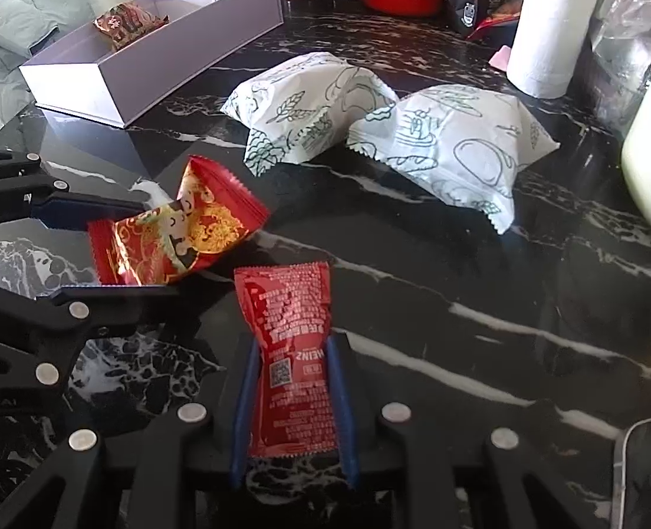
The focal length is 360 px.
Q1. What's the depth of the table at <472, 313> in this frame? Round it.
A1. 0.14 metres

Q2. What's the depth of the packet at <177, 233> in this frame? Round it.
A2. 0.14 metres

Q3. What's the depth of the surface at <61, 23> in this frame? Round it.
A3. 0.59 metres

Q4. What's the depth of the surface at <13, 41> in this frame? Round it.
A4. 0.48 metres

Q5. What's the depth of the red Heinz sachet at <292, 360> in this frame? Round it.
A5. 0.12 metres

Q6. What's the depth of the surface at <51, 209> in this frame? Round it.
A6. 0.13 metres

